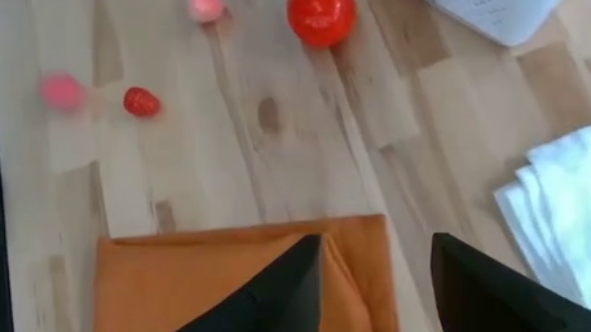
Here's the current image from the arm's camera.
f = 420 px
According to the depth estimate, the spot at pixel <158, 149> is 0.370m from the camera.
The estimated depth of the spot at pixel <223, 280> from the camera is 0.308m.
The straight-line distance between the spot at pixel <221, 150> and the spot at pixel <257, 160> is 0.033m.
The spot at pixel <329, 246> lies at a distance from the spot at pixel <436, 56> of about 0.172m.
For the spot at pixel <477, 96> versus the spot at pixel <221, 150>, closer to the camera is the spot at pixel <477, 96>.
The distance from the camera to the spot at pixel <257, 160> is 0.343m.
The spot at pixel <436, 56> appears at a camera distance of 0.325m.
